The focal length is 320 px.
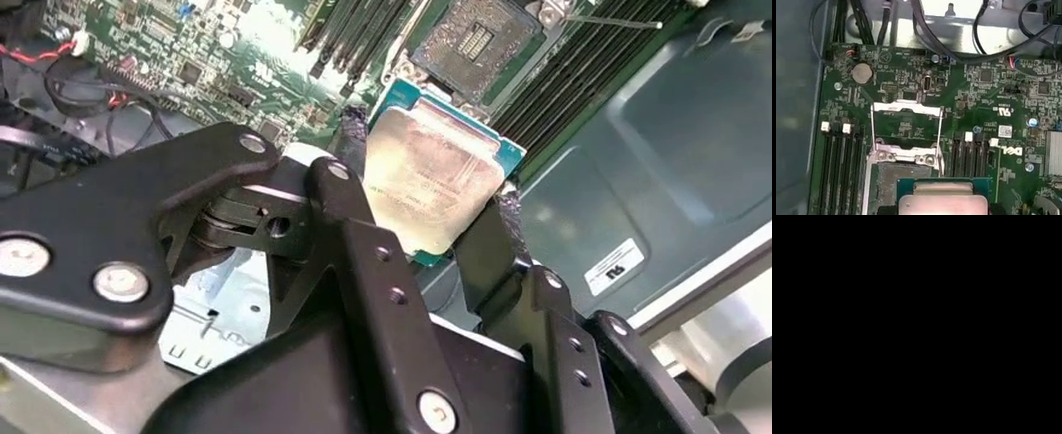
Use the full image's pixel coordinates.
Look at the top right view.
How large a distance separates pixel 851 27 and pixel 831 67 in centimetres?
5.0

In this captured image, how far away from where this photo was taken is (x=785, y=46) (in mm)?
238

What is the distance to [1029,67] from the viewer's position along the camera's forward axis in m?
0.314

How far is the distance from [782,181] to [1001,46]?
0.792 ft

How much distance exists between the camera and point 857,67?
0.312 meters

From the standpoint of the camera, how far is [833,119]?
1.041ft

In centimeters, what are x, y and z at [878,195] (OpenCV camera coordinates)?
(-3.9, 8.4, 31.1)

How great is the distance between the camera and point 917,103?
1.030 ft

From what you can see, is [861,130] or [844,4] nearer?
[861,130]

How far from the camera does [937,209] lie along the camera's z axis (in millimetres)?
150

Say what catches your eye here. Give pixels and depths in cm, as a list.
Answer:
- motherboard (990, 95): 31.4 cm

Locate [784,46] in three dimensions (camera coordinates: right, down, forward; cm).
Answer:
(-10.0, -4.5, 23.5)

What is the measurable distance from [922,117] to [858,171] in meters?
0.081

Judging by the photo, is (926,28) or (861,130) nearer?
(926,28)

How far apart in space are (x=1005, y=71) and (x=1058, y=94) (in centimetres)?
5.7

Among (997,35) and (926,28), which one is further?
(997,35)

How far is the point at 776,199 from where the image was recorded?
0.250 meters

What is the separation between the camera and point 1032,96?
31.3 centimetres
